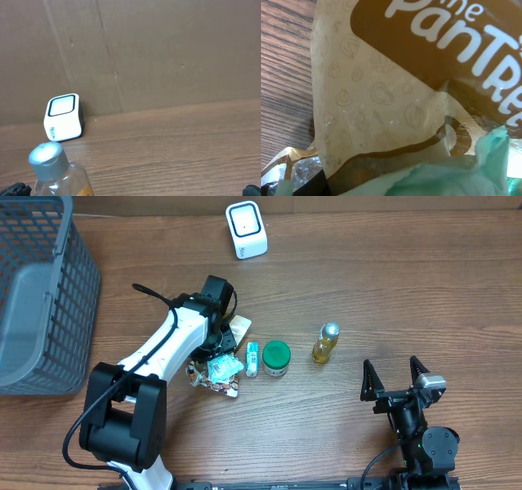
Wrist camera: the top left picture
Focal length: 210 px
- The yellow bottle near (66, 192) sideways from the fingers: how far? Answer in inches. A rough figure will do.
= 3 left
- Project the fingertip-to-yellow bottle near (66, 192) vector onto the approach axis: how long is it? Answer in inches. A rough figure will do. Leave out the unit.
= 3
